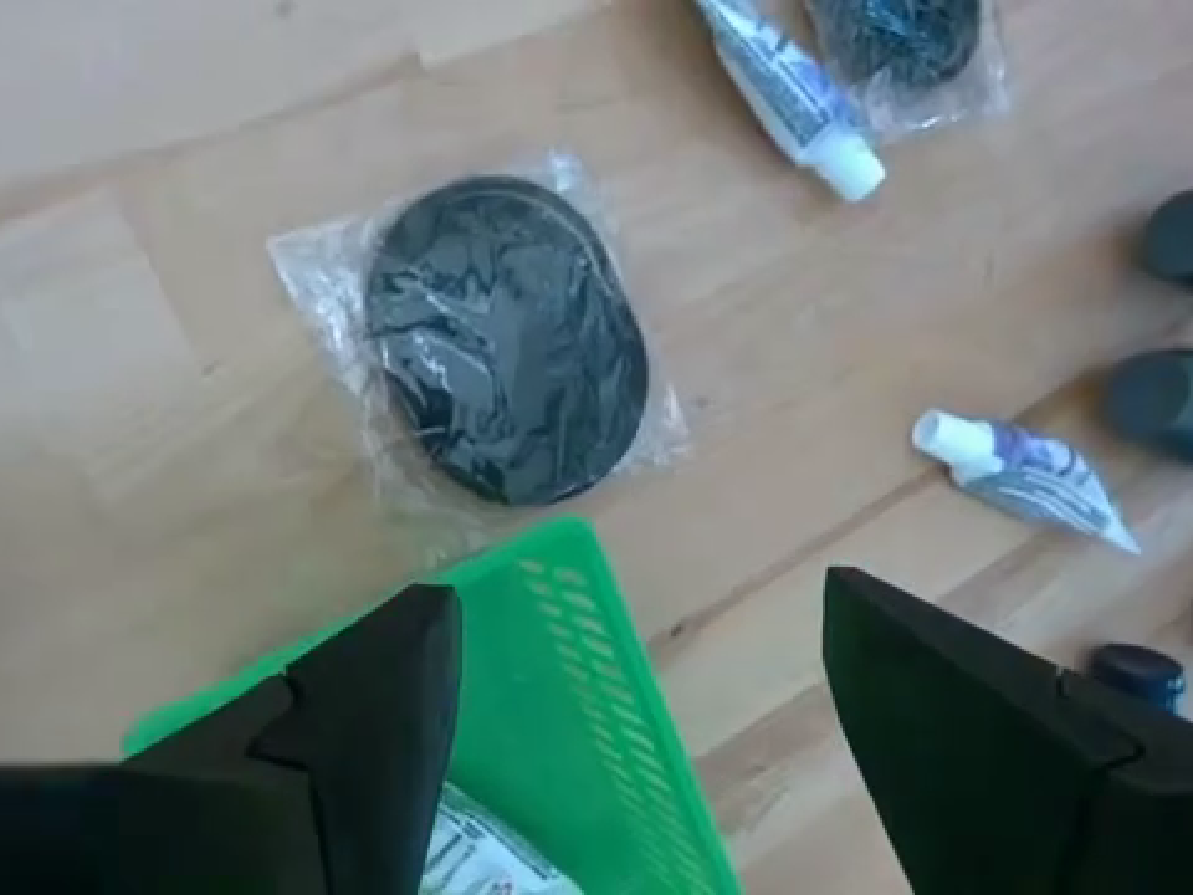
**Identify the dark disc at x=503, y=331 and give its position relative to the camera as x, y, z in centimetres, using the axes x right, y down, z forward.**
-1.8, -3.7, 23.7

